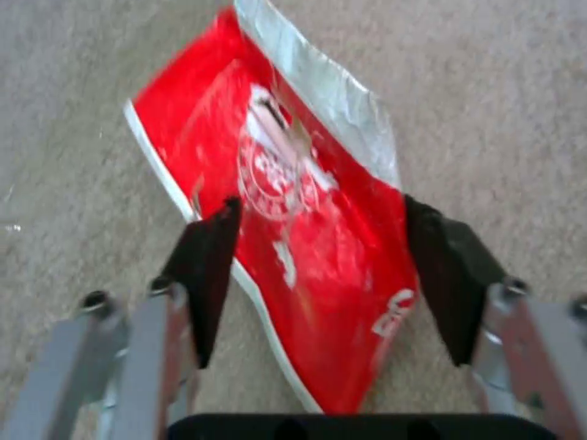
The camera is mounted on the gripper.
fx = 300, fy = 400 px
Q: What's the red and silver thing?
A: A crumpled foil packet
Q: Is the point at (251, 363) out past 10 cm from the camera? Answer yes or no.
A: Yes.
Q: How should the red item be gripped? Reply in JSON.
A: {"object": "red packet", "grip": "pinch from both sides", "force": "gentle", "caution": "it is thin and may crumple or slip"}
Q: The flat red snack packet located at (294, 245) to the point at (326, 124), how far?
A: 4.1 cm.
Q: Please report the distance between the lens and the flat red snack packet located at (294, 245).
A: 12.8 cm.
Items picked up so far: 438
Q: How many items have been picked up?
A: So far, 438 items have been picked up.
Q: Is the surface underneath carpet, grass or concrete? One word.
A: Concrete
